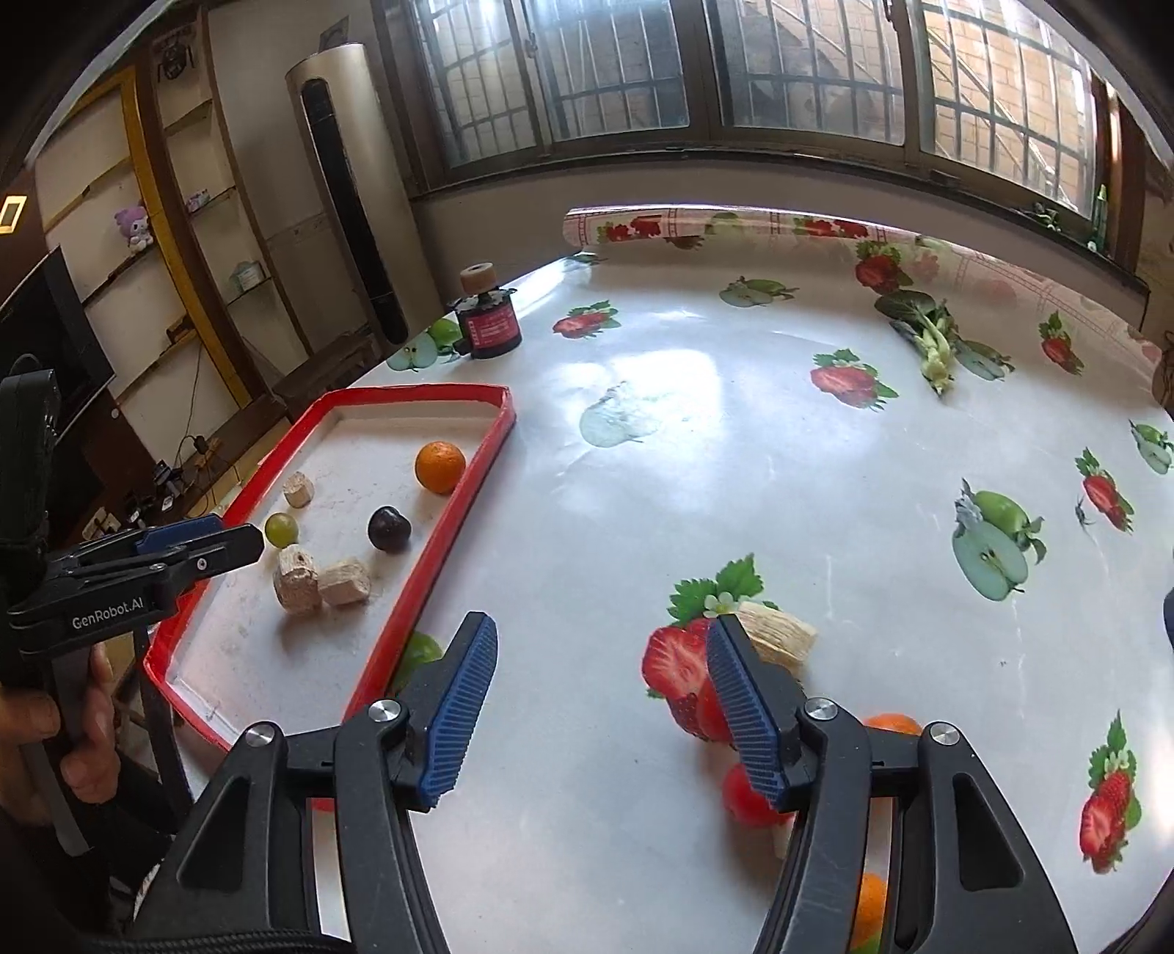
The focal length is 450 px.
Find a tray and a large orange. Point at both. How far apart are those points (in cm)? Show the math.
Tray: at (230, 660), depth ≈ 21.2 cm
Large orange: at (438, 461), depth ≈ 27.7 cm
Difference across the image ≈ 19.3 cm
Depth difference = 27.7 − 21.2 = 6.5 cm
Total distance = √(difference across the image² + depth difference²) = √(19.3² + 6.5²) = 20.4 cm
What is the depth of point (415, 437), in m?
0.340
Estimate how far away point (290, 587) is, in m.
0.216
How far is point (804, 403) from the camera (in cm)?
30.2
